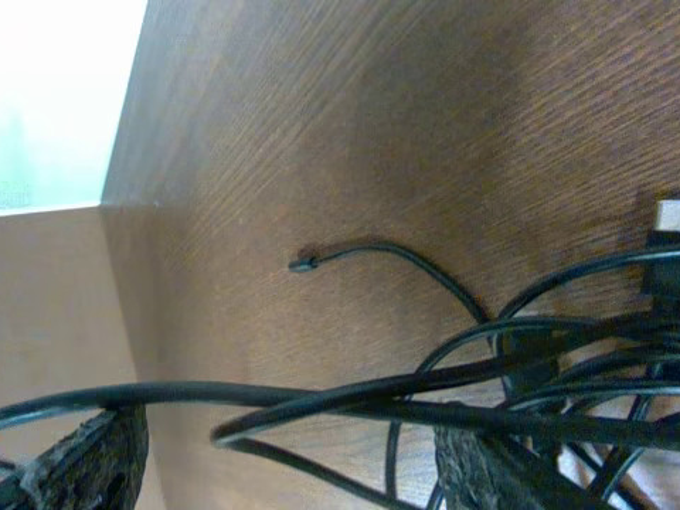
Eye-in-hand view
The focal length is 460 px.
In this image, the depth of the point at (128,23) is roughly 45.2 cm.
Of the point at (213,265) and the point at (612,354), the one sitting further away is the point at (213,265).
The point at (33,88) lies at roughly 48.7 cm from the camera.
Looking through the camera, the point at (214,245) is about 38.0 cm away.
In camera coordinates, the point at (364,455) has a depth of 25.0 cm.
